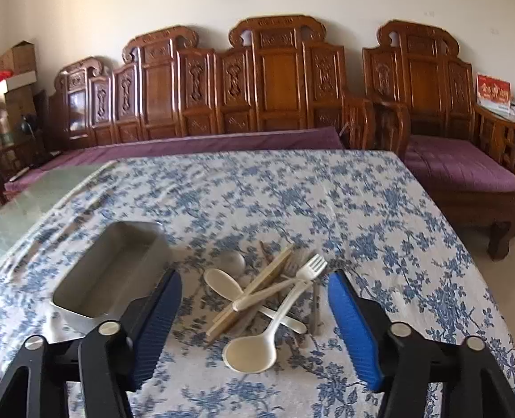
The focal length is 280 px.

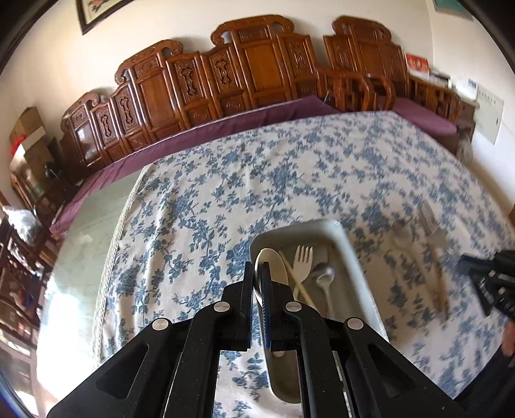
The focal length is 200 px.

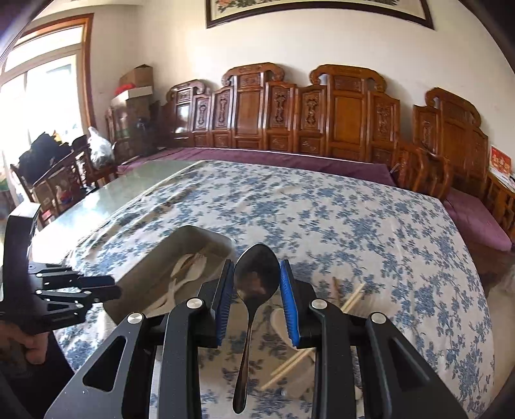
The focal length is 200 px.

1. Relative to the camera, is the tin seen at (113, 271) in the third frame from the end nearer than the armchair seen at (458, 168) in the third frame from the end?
Yes.
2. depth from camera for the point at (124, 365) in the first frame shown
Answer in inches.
2.5 inches.
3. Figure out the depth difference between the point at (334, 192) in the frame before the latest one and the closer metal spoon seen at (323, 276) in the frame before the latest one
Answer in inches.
4.3 inches.
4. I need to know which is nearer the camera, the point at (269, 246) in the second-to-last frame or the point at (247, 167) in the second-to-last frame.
The point at (269, 246) in the second-to-last frame.
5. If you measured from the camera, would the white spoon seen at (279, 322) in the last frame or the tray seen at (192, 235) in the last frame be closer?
The white spoon.
